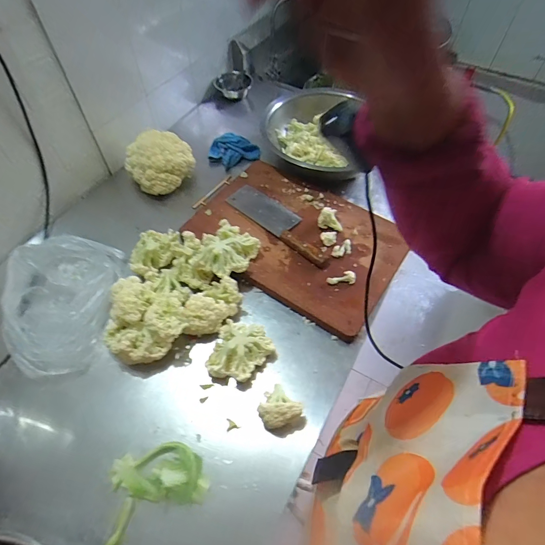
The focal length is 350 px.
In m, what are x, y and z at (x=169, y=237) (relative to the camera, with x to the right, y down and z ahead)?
(-0.234, -0.080, 0.807)

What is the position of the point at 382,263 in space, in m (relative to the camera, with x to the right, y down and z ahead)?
(0.248, -0.020, 0.792)

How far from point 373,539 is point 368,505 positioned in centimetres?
2.8

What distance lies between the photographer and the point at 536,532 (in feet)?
0.591

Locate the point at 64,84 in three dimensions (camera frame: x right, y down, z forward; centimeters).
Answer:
(-44.0, -39.8, 75.6)

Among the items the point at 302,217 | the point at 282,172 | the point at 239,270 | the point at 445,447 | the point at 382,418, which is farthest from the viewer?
the point at 282,172

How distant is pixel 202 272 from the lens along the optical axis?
2.514ft

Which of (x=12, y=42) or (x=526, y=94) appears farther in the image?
(x=526, y=94)

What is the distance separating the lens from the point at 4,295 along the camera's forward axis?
678 millimetres

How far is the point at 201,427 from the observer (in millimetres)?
626

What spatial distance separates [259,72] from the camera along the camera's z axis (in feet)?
4.294

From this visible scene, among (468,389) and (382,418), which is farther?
(382,418)

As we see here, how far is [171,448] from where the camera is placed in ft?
1.947

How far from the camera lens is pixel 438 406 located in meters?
0.277

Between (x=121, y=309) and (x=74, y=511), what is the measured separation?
321mm

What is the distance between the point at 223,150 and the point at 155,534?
88.4 cm

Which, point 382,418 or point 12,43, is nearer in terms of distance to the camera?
point 382,418

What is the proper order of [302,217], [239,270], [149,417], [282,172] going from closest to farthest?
1. [149,417]
2. [239,270]
3. [302,217]
4. [282,172]

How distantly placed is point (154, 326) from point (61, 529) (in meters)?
0.330

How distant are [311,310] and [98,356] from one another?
43.3 centimetres

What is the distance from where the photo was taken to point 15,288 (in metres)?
0.693

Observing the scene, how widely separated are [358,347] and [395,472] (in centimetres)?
44.9

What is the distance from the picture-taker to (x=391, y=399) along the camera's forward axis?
0.321 m
